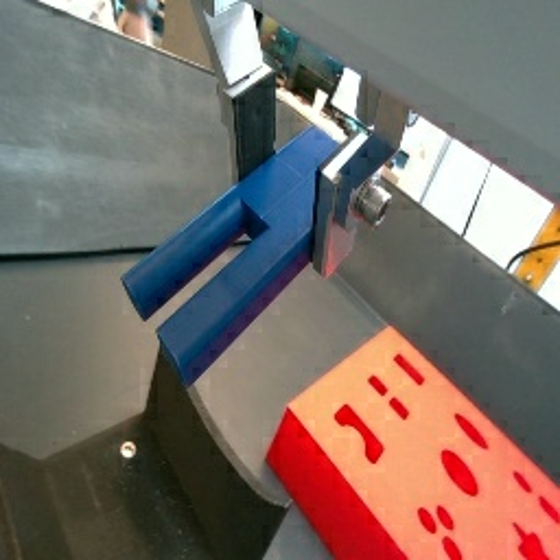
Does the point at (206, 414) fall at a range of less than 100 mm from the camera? No.
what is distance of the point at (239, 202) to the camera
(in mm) 137 mm.
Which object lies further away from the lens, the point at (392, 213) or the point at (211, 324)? The point at (392, 213).
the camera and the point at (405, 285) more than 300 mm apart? Yes.
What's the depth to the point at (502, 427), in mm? 473 mm.
